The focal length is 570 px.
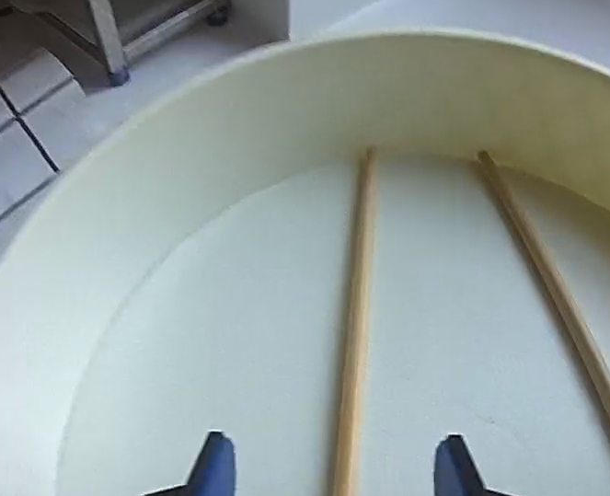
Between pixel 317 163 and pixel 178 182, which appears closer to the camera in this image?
pixel 178 182

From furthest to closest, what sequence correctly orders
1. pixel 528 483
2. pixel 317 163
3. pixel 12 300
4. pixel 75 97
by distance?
1. pixel 75 97
2. pixel 317 163
3. pixel 528 483
4. pixel 12 300

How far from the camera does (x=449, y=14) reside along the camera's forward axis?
0.322 m

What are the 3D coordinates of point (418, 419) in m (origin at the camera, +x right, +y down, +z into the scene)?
(0.035, 0.053, 0.169)

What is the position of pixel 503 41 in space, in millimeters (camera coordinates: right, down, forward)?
(69, -74, 182)

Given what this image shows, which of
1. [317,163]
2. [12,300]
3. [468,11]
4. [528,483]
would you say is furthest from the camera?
[468,11]

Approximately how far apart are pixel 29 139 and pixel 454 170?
193 mm

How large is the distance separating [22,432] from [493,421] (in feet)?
0.475

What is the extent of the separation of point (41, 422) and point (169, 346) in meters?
0.050

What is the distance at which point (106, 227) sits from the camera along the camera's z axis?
0.547 feet

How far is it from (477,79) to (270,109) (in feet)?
0.250

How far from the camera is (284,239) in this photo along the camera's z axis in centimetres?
20.2

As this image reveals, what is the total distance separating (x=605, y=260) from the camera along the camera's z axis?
0.658 feet

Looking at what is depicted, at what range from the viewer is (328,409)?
0.170m

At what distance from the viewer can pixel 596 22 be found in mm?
332

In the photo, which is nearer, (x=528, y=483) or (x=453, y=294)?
(x=528, y=483)

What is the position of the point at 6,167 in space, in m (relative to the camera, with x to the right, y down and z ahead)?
(-0.143, -0.041, 0.242)

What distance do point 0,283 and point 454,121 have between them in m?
0.167

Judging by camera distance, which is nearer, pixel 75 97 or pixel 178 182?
pixel 178 182

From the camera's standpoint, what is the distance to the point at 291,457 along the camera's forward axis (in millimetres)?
162

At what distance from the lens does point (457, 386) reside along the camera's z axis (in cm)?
17.4

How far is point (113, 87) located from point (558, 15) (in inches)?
11.23

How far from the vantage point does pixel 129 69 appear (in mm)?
288
